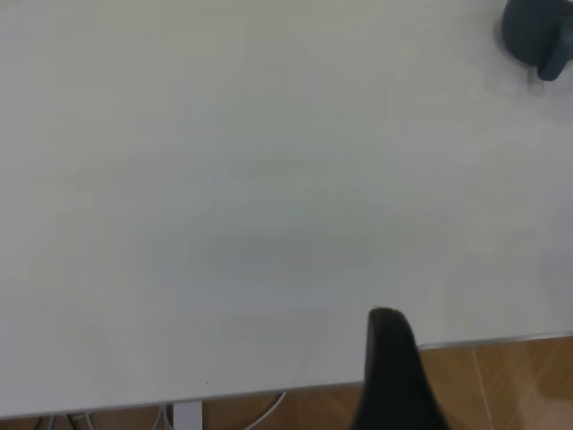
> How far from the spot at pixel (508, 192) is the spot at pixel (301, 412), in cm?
96.2 centimeters.
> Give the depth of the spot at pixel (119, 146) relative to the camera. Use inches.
21.7 inches.
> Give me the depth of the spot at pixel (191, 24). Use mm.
617 millimeters.
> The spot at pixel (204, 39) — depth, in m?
0.608 meters.
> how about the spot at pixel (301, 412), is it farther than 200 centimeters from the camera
No.
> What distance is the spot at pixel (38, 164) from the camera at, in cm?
54.4 centimeters.
